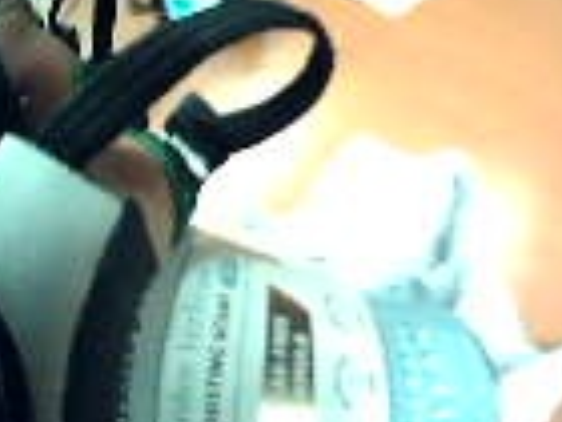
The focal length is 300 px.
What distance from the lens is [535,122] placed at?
0.180 metres

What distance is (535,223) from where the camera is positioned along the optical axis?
0.164 m

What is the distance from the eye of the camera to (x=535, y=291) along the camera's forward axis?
154mm

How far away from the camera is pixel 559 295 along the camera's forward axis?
5.71 inches

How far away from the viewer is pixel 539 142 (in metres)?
0.175
